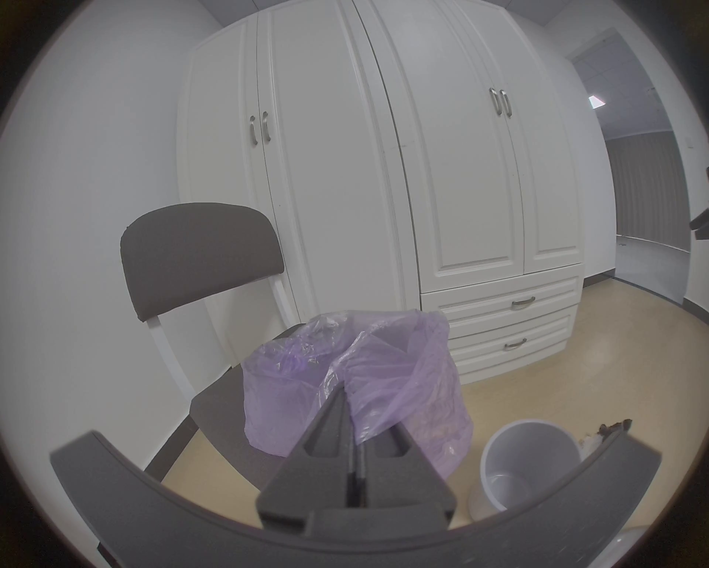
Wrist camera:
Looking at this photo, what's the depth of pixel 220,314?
That's 64.3 cm.

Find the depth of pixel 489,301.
That's 56.6 cm.

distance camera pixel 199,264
About 32.0 cm from the camera.

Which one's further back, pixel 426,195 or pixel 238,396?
It's pixel 426,195.

